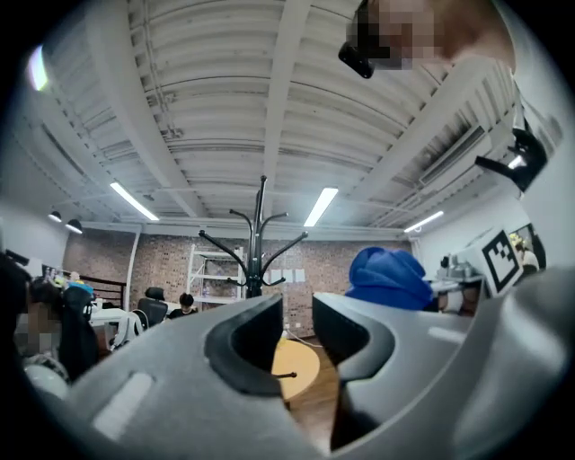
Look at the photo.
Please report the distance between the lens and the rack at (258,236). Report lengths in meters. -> 0.496
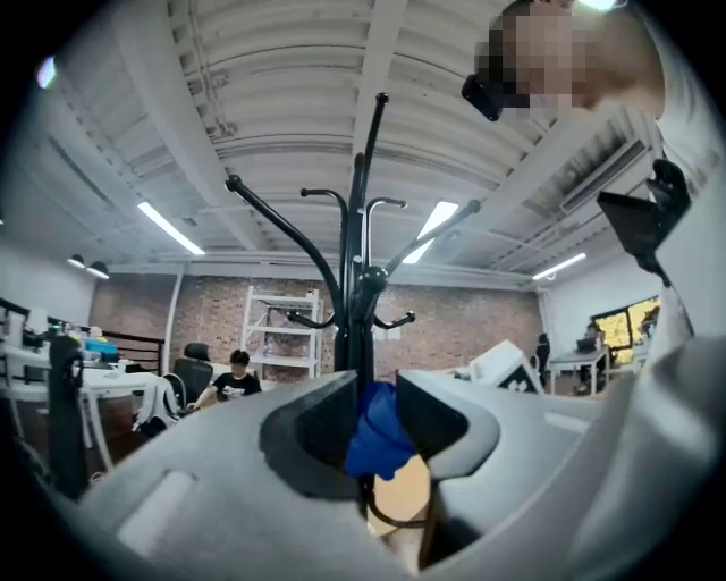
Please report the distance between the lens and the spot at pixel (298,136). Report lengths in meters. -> 1.116
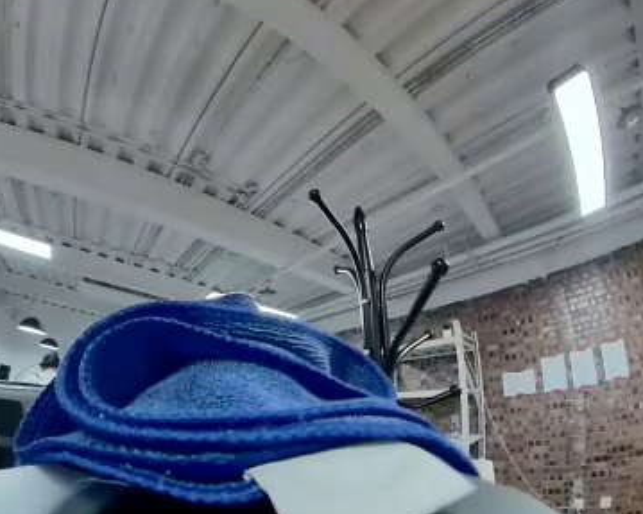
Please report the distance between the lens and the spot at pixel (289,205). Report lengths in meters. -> 2.307
